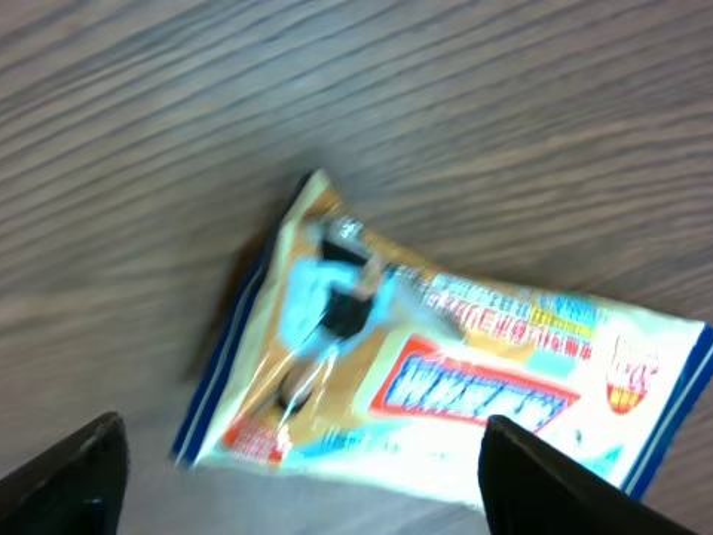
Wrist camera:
the packet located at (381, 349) distance (gripper tips) = 111 mm
